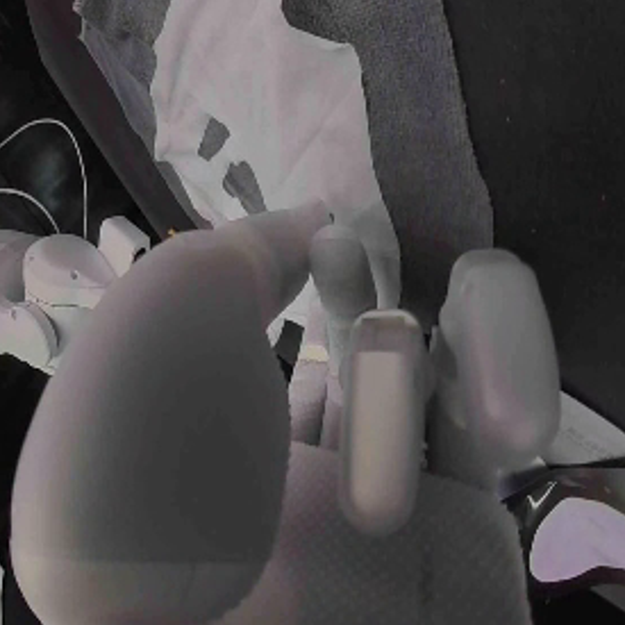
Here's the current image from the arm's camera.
please estimate depth for the spot at pixel (192,69)
Reply in plain English. From the lens, the spot at pixel (192,69) is about 13.8 centimeters away.
What's the depth of the spot at pixel (410,153) in this frame? Reply in plain English. Measured from the camera, the spot at pixel (410,153) is 9.7 centimeters away.
how far is it the spot at pixel (317,107) to the spot at pixel (212,26)
Reply in plain English. The spot at pixel (317,107) and the spot at pixel (212,26) sit about 6.0 centimeters from each other.
